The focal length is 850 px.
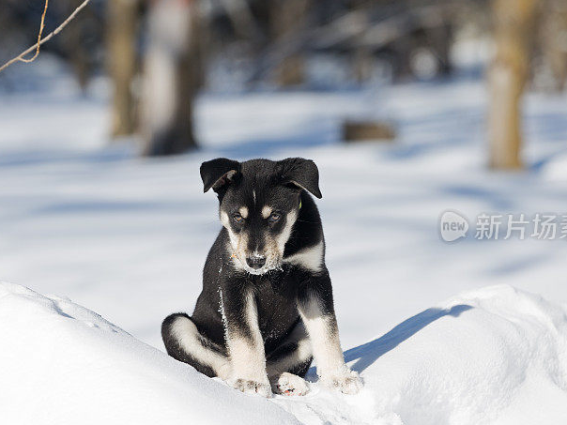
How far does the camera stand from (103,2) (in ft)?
119

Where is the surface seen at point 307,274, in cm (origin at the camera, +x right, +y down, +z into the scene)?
(10, 26, 355)

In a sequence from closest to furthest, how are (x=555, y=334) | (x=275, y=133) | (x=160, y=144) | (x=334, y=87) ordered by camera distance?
(x=555, y=334)
(x=160, y=144)
(x=275, y=133)
(x=334, y=87)

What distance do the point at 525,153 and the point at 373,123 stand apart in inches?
129

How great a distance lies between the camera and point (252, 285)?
139 inches

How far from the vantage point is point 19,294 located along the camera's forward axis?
126 inches

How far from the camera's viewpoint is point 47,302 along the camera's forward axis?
10.5 ft

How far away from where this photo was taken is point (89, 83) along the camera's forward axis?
4181cm

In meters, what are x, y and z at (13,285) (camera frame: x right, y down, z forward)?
(-1.07, 0.29, 3.34)

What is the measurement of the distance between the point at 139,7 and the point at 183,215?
435 inches

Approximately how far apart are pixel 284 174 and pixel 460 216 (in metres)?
5.45

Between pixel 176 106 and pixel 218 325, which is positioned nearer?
pixel 218 325

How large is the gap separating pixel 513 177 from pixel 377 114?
7.80 metres

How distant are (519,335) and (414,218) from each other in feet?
15.7

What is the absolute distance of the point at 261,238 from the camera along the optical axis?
3.40 meters

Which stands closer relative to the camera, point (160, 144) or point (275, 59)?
point (160, 144)

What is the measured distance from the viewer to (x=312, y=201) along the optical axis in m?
3.73

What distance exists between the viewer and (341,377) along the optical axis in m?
3.36

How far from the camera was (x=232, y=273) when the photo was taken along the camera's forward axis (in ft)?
11.5

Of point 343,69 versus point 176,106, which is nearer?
point 176,106

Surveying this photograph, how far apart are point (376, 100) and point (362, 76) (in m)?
12.9

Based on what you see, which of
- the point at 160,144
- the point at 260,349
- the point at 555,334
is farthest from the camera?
the point at 160,144

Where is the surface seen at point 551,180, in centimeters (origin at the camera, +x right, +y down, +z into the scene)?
(356, -42, 1135)
